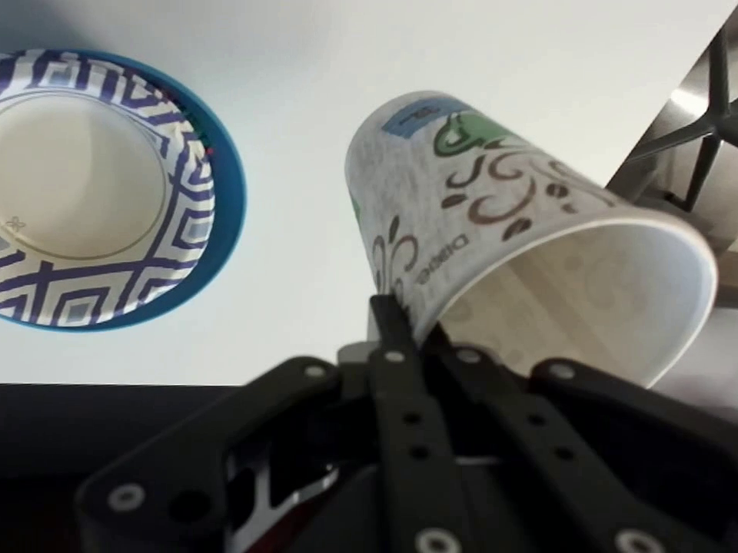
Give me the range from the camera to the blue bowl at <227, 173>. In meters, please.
0.316 m
